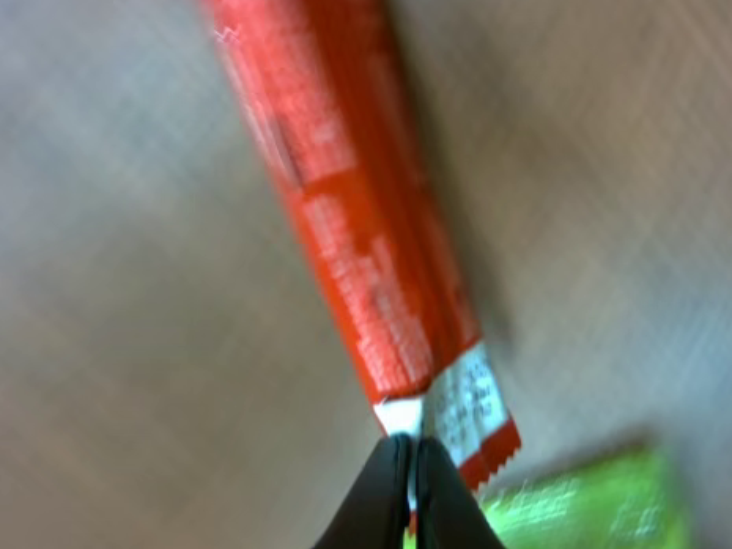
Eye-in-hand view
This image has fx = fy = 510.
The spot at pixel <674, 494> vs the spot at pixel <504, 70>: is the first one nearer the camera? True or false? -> False.
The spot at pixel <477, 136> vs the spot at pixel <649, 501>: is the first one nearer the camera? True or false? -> True.
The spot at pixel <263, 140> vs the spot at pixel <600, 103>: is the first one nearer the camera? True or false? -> False.
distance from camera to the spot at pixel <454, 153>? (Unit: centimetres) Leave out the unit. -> 10.2
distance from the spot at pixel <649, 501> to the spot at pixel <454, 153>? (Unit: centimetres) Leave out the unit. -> 10.1
